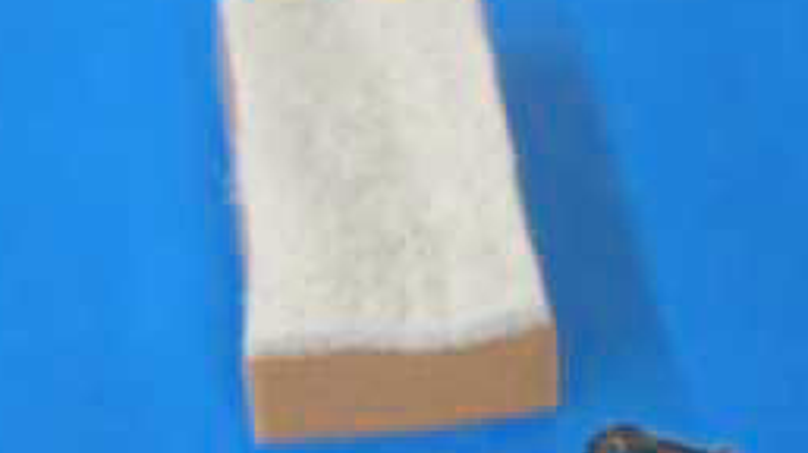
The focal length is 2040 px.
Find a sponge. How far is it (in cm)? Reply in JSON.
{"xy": [391, 278], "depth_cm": 37.4}
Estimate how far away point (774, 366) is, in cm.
38.5
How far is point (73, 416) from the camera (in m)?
0.40
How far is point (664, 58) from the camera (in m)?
0.44
